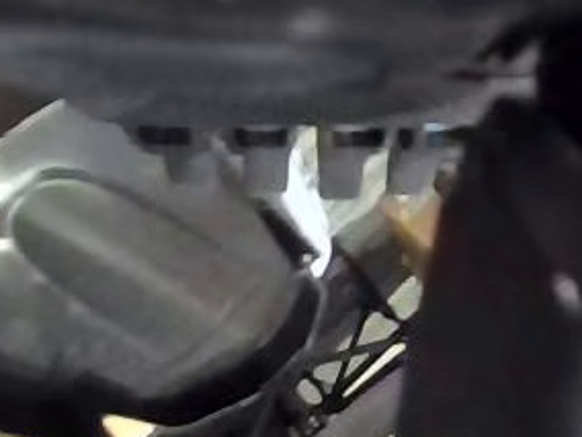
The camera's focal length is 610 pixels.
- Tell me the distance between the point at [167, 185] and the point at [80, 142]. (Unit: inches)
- 2.0 inches
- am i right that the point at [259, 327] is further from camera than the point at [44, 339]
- Yes
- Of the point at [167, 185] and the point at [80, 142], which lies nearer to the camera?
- The point at [80, 142]
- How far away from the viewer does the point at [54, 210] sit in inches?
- 10.1 inches
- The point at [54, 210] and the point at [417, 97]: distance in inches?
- 8.8 inches
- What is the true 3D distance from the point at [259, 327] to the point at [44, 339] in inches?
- 5.7 inches
